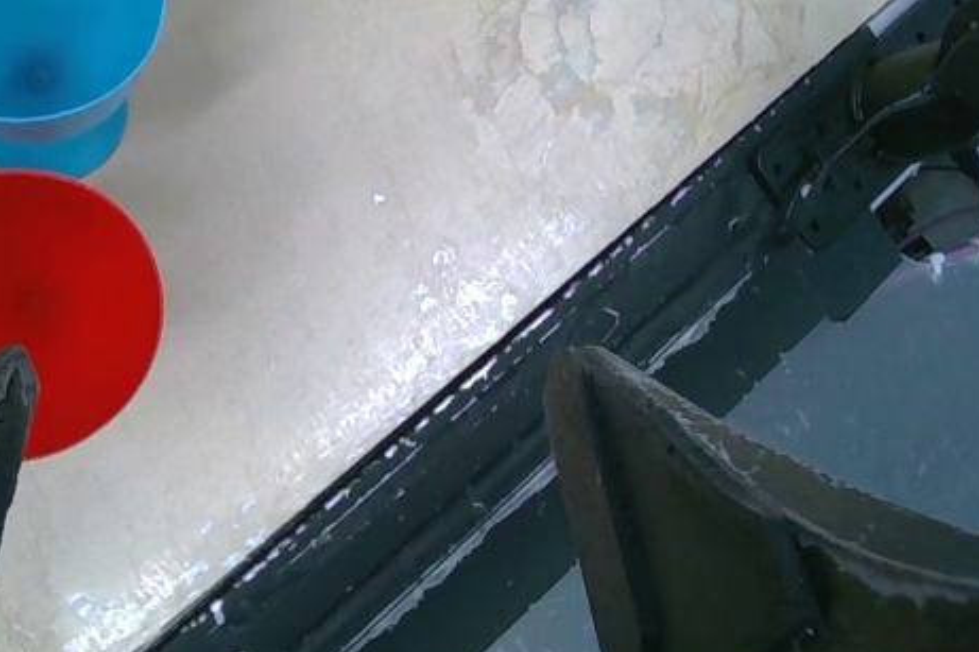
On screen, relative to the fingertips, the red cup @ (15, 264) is higher.
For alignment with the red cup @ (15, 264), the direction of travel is left.
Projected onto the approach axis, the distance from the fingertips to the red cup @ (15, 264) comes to 0.135 m.
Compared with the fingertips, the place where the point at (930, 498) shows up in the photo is lower.
